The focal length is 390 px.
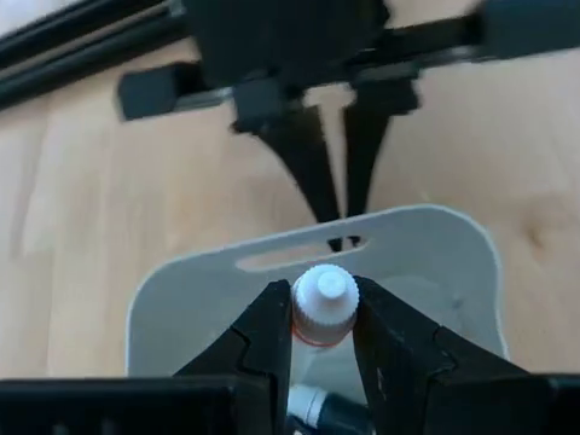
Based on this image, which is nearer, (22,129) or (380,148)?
(380,148)

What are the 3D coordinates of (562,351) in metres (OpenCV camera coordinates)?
(0.118, 0.058, 0.171)

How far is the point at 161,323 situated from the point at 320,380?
0.084 m

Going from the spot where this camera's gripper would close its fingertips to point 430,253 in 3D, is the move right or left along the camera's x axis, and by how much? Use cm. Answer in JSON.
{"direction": "right", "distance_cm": 4.9}

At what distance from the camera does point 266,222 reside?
235 millimetres

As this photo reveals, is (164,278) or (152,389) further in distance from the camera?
(164,278)

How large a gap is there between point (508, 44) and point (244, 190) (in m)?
0.163

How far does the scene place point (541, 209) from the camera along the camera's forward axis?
0.192 meters

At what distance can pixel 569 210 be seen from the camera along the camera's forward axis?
0.188 metres

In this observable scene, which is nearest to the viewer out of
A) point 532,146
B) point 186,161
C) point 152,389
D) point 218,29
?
point 152,389

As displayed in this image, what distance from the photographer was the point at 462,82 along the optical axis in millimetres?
227

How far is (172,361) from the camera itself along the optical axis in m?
0.164

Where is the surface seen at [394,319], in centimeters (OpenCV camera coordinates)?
(2.1, 2.1, 7.9)

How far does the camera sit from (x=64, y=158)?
0.307 meters

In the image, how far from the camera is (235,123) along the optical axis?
0.154 m

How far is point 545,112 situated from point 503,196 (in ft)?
0.170

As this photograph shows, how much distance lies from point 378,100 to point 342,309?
0.085 meters

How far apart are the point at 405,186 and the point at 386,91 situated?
8.6 centimetres

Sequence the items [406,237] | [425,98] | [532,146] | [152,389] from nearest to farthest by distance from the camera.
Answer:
[152,389] < [406,237] < [532,146] < [425,98]

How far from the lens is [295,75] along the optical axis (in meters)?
0.137

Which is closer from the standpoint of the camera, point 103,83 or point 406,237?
point 406,237

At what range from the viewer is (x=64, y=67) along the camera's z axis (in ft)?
1.056

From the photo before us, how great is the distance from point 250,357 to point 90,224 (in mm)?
254

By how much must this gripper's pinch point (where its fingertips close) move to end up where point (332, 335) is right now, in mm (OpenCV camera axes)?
(3, 8, -17)

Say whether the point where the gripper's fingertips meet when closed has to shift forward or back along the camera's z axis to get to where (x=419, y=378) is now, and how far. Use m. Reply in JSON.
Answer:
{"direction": "back", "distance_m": 0.047}

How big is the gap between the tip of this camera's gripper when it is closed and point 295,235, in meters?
0.034

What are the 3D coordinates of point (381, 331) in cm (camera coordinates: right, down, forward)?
(1.8, 2.3, 7.8)
